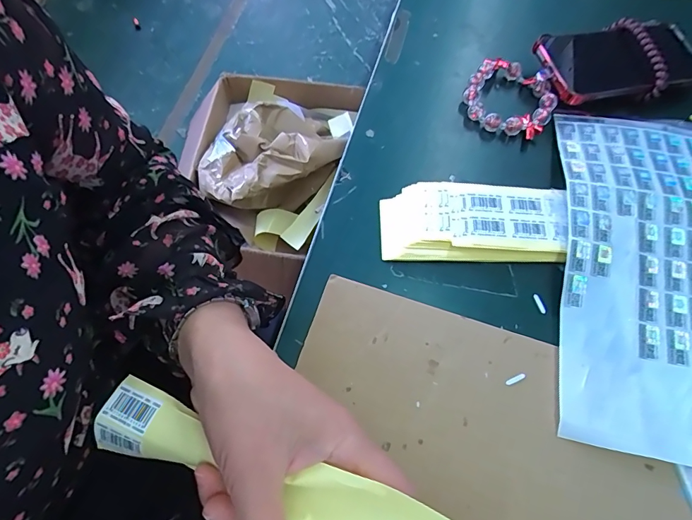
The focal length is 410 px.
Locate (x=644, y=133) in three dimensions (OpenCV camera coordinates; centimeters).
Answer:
(26.8, -11.4, 36.8)

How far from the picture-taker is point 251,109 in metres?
0.88

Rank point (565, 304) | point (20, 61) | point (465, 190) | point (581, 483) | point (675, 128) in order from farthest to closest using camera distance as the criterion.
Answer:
1. point (675, 128)
2. point (465, 190)
3. point (565, 304)
4. point (581, 483)
5. point (20, 61)

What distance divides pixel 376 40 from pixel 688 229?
4.907 feet

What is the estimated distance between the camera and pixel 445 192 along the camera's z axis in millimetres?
338

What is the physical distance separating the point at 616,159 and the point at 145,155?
38.6 centimetres

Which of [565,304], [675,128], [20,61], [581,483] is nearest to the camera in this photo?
[20,61]

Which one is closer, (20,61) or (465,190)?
(20,61)

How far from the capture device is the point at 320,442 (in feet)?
0.68

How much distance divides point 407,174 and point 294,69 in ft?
4.53

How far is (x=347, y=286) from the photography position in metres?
0.31

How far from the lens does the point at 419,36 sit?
0.43 m

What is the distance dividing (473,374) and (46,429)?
0.817 feet

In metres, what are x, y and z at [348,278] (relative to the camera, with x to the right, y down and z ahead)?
(0.002, 0.014, 0.317)

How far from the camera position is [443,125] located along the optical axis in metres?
0.38

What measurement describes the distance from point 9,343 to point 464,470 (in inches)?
10.16

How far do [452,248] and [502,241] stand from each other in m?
0.04

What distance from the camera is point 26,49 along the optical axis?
0.20m

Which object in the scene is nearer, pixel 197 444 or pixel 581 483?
pixel 197 444

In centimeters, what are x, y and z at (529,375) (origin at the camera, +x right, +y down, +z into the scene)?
(13.1, 8.2, 29.1)

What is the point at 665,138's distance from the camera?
36.7 cm

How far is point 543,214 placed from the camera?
33.0 centimetres
